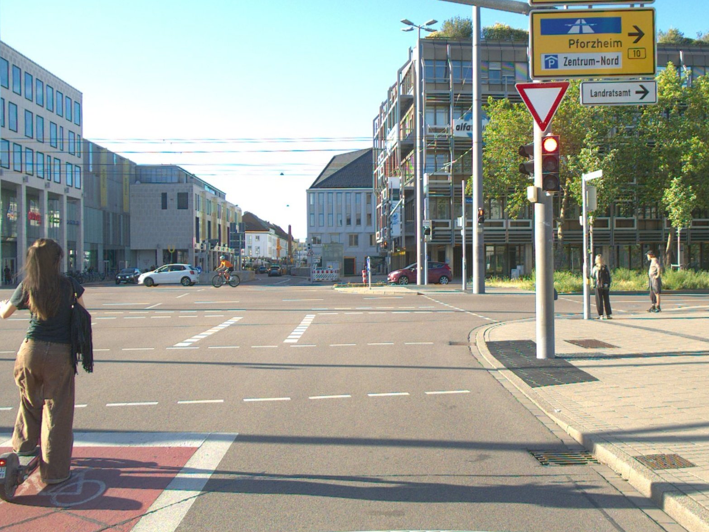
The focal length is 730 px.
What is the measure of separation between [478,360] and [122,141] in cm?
2651

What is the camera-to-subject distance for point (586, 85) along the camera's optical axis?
12951 millimetres

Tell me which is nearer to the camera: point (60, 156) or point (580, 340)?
point (580, 340)

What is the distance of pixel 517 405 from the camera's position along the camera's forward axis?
7735 millimetres

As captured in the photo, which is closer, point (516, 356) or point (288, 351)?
point (516, 356)

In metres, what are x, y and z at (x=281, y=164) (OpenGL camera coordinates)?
(-3.38, 4.49, -34.11)

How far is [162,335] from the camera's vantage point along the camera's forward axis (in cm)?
1489

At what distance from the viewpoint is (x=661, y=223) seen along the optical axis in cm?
6793

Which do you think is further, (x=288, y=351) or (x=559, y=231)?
(x=559, y=231)

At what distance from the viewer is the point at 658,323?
52.9 ft

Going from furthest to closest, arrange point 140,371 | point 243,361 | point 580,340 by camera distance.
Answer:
point 580,340 > point 243,361 > point 140,371

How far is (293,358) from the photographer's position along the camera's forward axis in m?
11.3

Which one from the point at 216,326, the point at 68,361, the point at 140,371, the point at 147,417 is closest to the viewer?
the point at 68,361

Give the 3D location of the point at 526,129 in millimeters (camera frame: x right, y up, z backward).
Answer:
(14433, 10915, -60861)

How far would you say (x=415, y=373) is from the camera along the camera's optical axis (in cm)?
973

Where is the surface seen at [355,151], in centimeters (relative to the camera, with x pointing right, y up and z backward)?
(4, 560, -3741)

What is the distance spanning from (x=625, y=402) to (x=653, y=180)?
52318 mm

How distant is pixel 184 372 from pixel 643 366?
620cm

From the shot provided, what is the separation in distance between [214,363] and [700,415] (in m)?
6.63

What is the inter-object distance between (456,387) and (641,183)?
65.1 metres

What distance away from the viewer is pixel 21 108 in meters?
71.7

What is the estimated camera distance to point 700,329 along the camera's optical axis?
47.7ft

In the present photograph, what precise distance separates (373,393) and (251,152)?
29.7m
